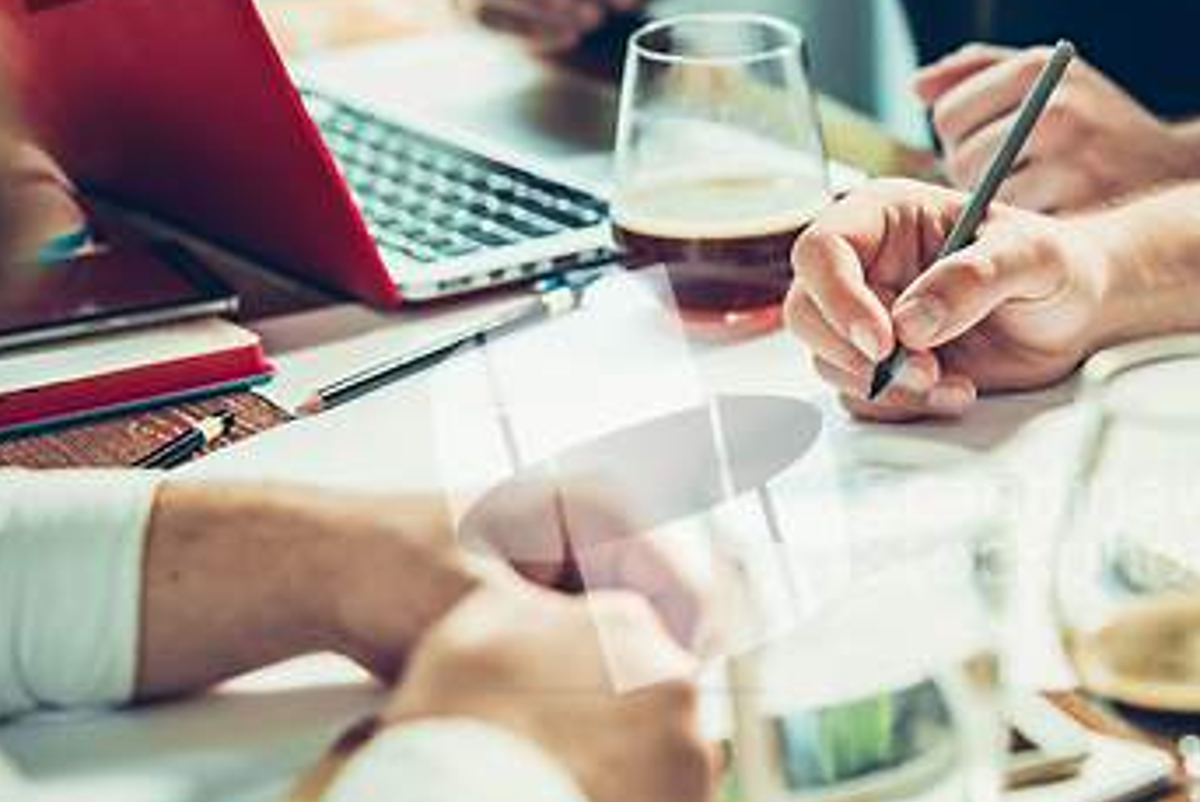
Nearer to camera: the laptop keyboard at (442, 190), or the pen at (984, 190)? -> The pen is in front.
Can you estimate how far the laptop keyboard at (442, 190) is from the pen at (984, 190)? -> About 12.4in apart.
